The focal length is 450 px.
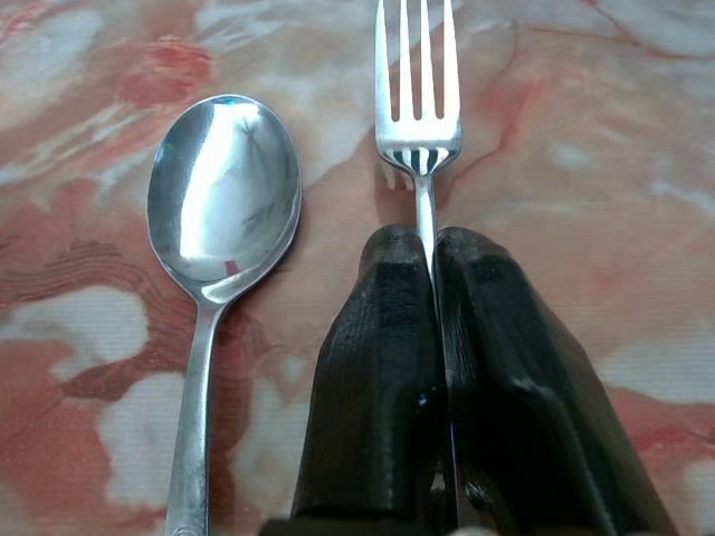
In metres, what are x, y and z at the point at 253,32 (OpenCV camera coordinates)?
(-0.043, -0.094, 0.184)

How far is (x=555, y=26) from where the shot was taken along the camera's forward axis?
0.176 m

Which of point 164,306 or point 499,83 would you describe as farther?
point 499,83

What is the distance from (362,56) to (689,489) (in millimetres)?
157

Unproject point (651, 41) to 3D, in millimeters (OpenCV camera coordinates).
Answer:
(110, -83, 169)

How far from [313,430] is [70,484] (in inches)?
2.48

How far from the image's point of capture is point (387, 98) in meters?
0.150

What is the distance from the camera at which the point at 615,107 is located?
14.8 cm

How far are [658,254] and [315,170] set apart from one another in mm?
95

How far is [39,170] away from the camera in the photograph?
0.146 m

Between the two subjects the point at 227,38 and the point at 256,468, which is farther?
the point at 227,38

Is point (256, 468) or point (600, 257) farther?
point (600, 257)

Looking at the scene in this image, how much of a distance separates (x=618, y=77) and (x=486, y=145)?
0.204 ft

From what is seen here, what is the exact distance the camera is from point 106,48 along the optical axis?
184 mm

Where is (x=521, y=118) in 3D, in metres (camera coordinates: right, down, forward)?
(0.052, -0.046, 0.145)

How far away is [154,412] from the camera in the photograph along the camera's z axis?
99 millimetres

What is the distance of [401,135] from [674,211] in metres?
0.079

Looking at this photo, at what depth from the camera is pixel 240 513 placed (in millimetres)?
87

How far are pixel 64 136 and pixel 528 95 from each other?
15.8 centimetres

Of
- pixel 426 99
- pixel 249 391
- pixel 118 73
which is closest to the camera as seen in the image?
pixel 249 391

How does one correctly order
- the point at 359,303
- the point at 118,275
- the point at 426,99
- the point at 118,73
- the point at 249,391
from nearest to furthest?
1. the point at 359,303
2. the point at 249,391
3. the point at 118,275
4. the point at 426,99
5. the point at 118,73

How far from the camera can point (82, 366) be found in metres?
0.107

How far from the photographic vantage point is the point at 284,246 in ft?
0.367
